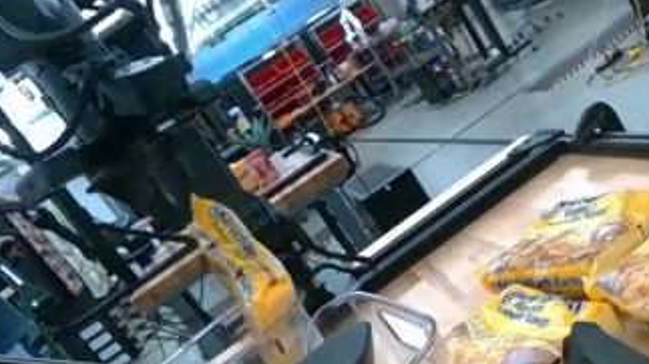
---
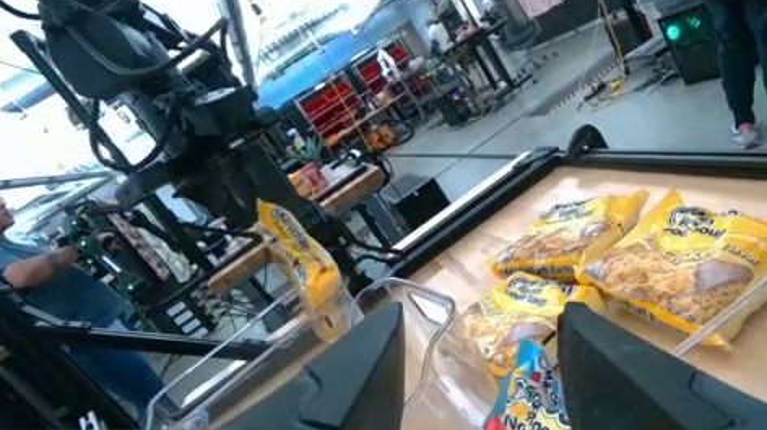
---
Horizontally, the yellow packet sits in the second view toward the right.
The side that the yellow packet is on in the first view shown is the right.
